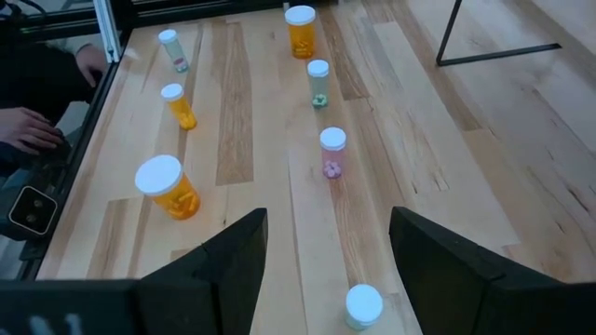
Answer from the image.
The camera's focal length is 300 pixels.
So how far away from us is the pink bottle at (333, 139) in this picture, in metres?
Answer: 0.31 m.
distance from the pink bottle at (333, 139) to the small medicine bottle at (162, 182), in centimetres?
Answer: 17 cm.
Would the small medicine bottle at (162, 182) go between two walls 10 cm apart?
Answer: Yes.
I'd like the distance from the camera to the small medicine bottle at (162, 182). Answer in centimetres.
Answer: 29 cm.
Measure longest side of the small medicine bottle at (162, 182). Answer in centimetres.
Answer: 7 cm.
